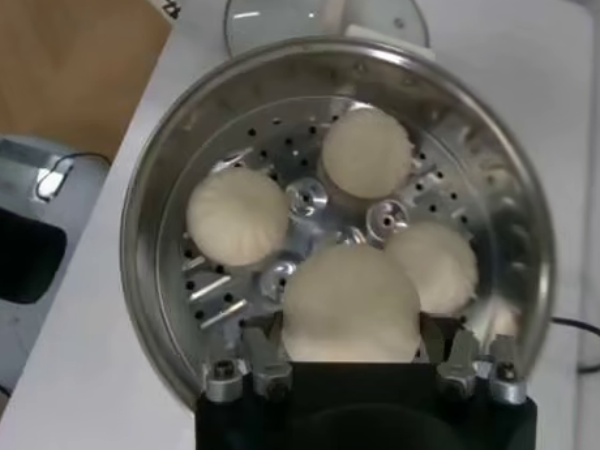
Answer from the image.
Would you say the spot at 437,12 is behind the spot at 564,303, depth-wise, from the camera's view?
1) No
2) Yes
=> 2
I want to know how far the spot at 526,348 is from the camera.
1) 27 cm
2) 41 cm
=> 1
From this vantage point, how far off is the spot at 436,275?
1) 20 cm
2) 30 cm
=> 2
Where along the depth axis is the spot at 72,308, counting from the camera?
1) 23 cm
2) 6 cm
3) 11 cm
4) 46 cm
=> 4
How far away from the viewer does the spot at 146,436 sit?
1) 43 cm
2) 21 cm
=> 1
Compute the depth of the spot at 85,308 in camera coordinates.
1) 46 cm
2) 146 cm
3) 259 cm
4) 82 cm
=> 1
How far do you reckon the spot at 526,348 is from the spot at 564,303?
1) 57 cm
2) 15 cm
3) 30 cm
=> 3
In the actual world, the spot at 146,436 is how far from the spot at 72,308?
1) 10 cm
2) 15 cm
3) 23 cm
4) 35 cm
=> 2
